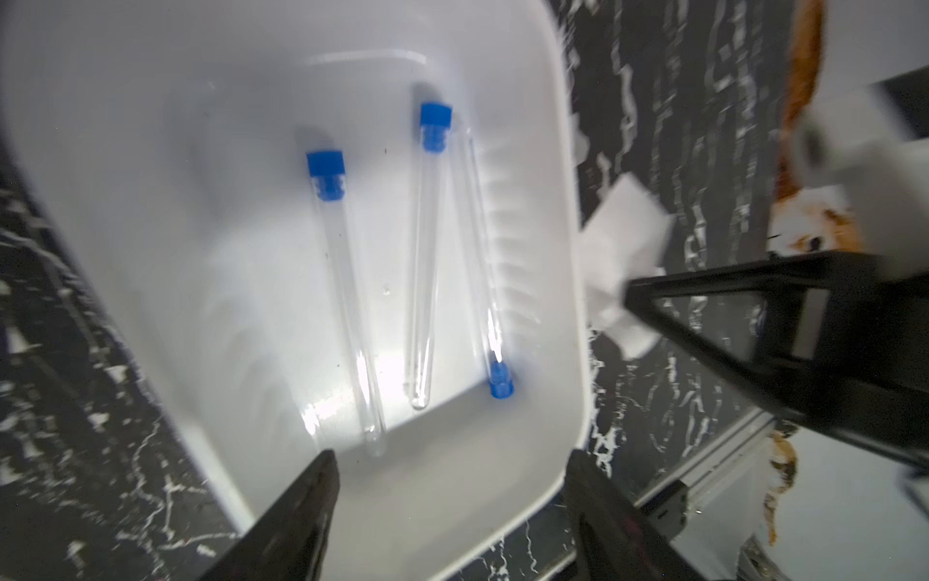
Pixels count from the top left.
The lateral and vertical move bringing the gripper in line with the white tub located at (151, 176) is 0.121 m to the left and 0.066 m up.
Projected onto the approach axis, the distance from the fingertips to the white tub located at (151, 176) comes to 0.072 m.
